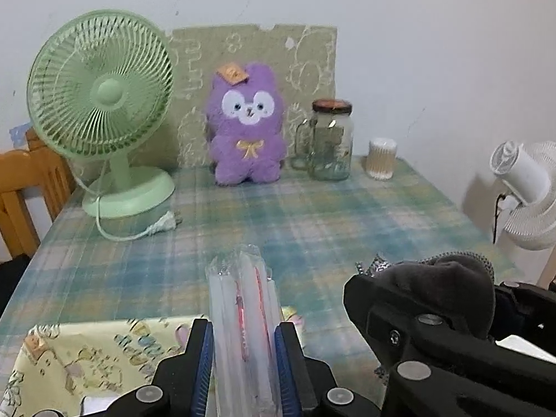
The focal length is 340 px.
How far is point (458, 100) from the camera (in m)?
0.639
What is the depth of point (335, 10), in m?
0.523
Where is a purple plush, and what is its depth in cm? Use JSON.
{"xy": [246, 115], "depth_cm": 54.8}
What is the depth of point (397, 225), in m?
0.471
